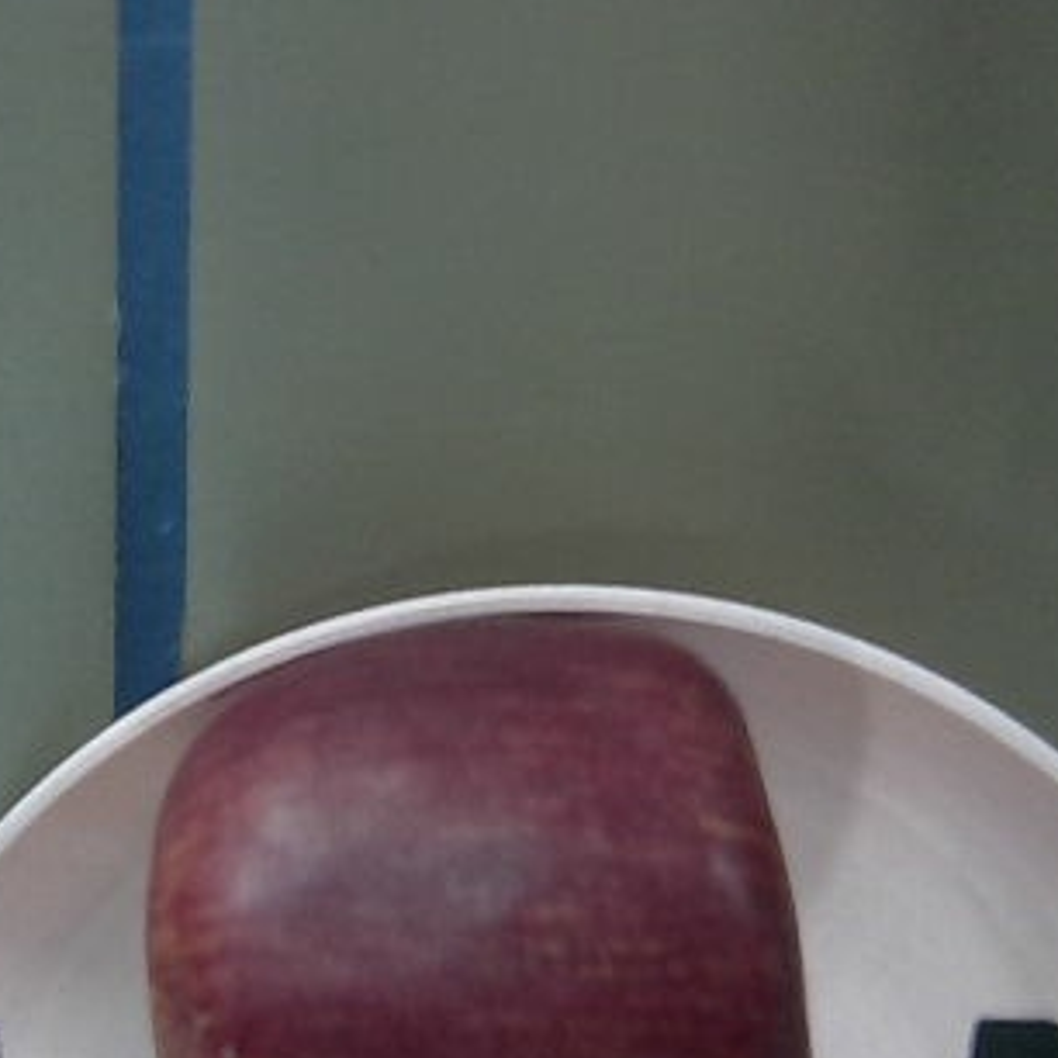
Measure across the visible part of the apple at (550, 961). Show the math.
True size ~ 6.3 cm
Edges: (153, 1002), (797, 937)
Size in the image = sqrt((797 - 153)**2 + (1002 - 937)**2) = 647 px
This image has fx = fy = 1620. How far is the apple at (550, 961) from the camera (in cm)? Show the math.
Depth = focal length * true size / size in the image = 1620 * 6.3 / 647 = 15.8 cm
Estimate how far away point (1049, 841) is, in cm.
20.5
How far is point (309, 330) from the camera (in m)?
0.22
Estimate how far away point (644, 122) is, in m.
0.21
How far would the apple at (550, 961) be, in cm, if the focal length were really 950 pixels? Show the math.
Depth = focal length * true size / size in the image = 950 * 6.3 / 647 = 9.3 cm
